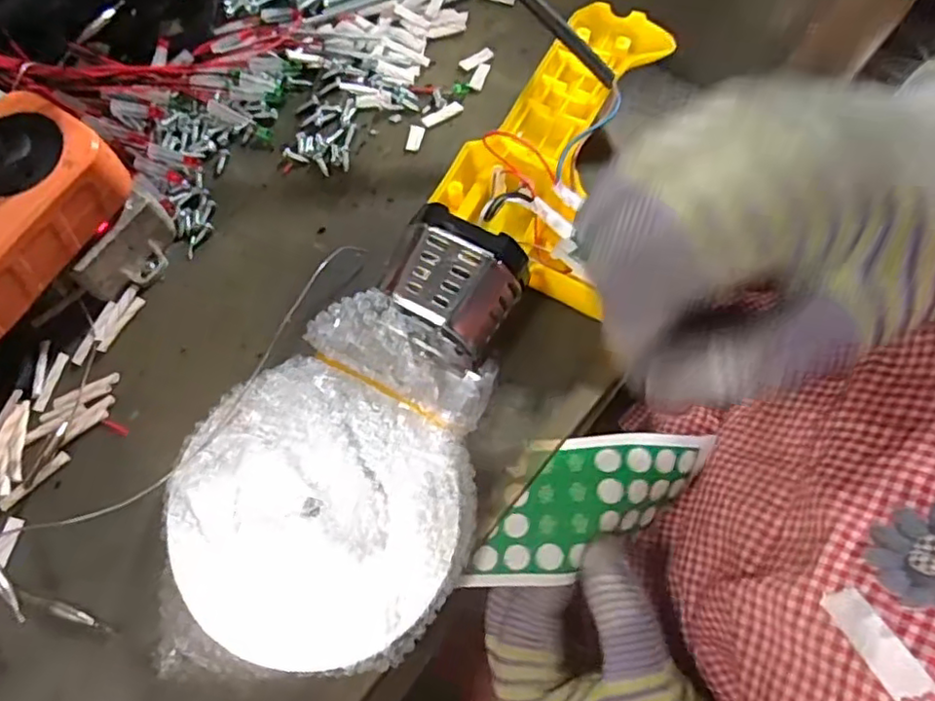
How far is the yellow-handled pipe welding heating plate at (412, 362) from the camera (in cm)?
27.3
